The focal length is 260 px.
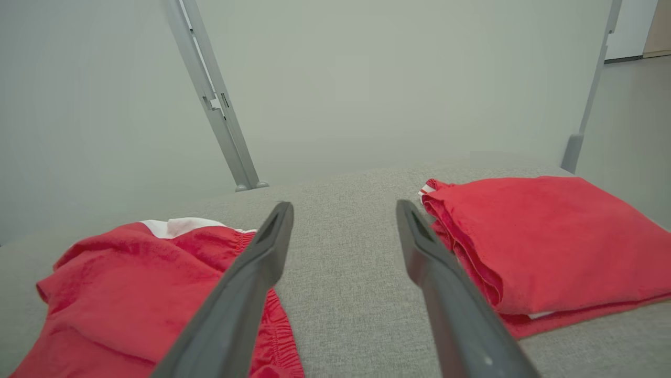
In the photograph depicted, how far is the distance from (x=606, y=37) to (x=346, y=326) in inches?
35.79

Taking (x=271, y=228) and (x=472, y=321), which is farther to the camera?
(x=271, y=228)

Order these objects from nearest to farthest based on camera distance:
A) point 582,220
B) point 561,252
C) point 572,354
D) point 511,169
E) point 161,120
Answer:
point 572,354 < point 561,252 < point 582,220 < point 511,169 < point 161,120

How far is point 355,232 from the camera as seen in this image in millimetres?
303

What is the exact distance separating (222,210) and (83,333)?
224 mm

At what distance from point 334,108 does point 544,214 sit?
1.749 ft

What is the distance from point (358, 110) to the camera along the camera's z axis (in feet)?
2.23

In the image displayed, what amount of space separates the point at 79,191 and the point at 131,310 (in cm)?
84.4

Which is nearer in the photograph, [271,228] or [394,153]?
[271,228]

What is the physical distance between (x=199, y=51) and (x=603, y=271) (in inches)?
30.97

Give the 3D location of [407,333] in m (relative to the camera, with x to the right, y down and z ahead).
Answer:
(0.057, 0.112, 0.197)

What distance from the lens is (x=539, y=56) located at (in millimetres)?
619

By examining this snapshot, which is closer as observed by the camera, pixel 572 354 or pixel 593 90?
pixel 572 354

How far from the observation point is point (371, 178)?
42.6 centimetres

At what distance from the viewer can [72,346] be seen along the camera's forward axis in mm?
207

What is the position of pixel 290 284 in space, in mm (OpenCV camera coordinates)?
(-42, 95, 252)

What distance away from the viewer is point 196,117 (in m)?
0.69

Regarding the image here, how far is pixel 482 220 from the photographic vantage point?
24.2 centimetres

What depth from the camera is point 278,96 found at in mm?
663

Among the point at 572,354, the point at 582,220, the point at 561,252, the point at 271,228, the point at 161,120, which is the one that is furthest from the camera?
the point at 161,120

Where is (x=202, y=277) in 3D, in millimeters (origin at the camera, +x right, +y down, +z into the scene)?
(-129, 88, 250)

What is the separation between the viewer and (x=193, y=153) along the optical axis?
2.413 feet

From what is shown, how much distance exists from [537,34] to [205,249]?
82.8 cm
